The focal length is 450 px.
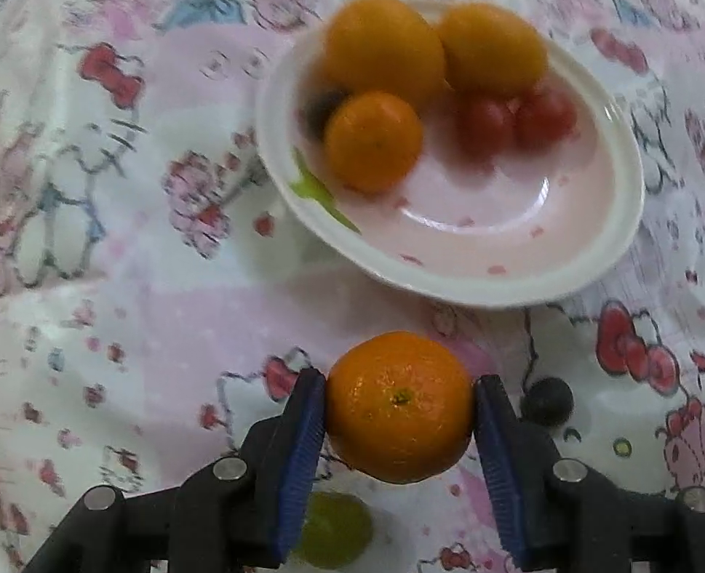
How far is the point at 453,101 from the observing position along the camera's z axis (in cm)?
21.8

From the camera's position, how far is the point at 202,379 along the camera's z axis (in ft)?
0.541

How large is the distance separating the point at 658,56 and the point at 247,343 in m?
0.334

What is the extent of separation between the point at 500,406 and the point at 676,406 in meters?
0.142

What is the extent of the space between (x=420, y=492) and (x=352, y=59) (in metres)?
0.188

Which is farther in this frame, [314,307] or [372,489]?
[314,307]

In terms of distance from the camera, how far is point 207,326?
0.174 meters

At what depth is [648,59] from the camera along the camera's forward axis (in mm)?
239

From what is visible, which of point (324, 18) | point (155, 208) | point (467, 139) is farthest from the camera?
point (324, 18)

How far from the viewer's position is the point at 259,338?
0.178m

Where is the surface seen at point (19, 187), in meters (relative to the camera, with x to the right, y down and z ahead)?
(-0.166, -0.046, 0.172)

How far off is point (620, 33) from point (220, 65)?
27.7 cm

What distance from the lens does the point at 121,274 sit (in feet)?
0.554

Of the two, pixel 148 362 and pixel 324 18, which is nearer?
pixel 148 362

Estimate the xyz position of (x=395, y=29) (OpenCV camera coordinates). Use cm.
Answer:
(1.7, -11.7, 18.0)

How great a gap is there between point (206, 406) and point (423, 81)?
16.9 centimetres

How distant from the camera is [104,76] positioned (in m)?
0.190

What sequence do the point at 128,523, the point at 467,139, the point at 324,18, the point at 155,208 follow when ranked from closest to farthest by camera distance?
the point at 128,523
the point at 155,208
the point at 467,139
the point at 324,18

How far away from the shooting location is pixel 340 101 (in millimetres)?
200

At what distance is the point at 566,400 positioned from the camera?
17.1 centimetres

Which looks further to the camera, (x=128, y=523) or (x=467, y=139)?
(x=467, y=139)

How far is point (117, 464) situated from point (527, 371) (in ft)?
0.576

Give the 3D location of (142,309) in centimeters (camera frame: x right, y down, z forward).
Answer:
(-8.6, 1.0, 16.8)
